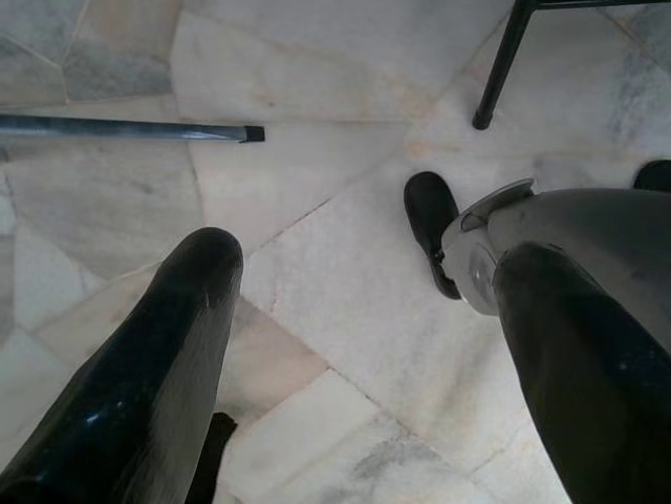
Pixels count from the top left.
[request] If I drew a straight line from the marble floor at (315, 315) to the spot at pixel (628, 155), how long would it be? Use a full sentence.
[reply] In the real scene, the marble floor at (315, 315) and the spot at pixel (628, 155) are separated by 0.463 m, point to point.
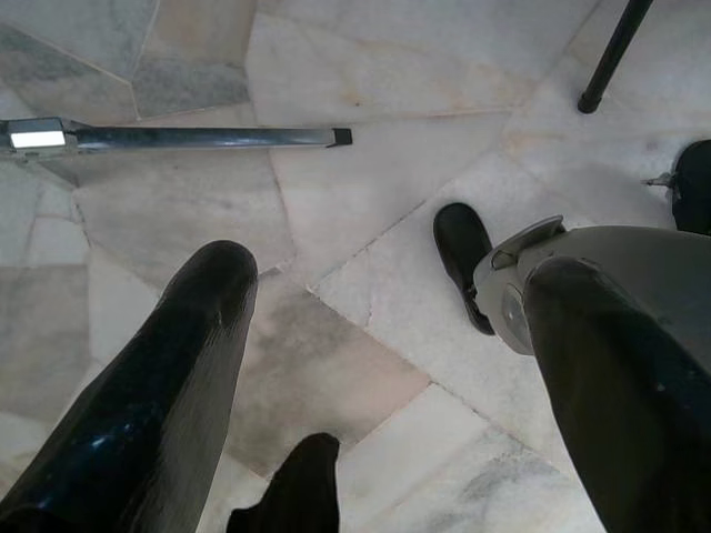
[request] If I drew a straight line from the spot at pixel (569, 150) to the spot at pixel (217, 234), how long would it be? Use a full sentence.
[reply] In the real scene, the spot at pixel (569, 150) and the spot at pixel (217, 234) are separated by 0.460 m, point to point.
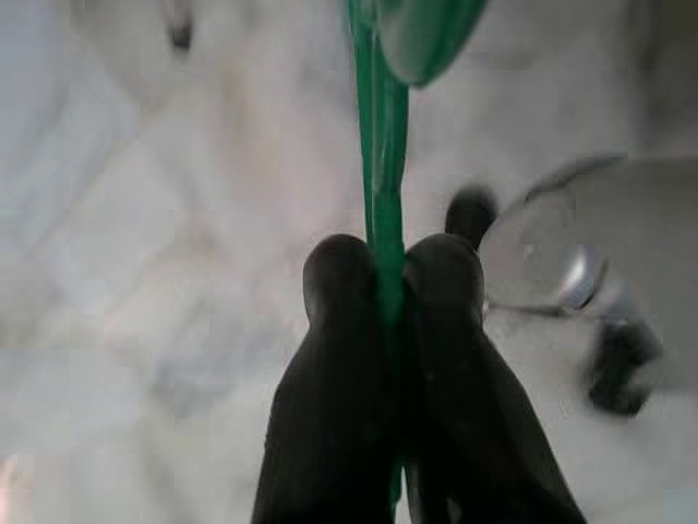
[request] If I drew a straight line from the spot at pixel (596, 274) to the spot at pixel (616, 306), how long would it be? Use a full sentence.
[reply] In the real scene, the spot at pixel (596, 274) and the spot at pixel (616, 306) are separated by 0.021 m, point to point.
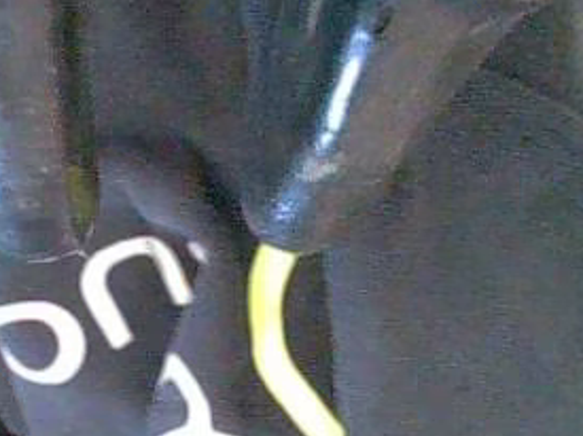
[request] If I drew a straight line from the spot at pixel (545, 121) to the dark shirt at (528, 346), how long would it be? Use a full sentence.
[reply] In the real scene, the spot at pixel (545, 121) and the dark shirt at (528, 346) are separated by 0.033 m, point to point.
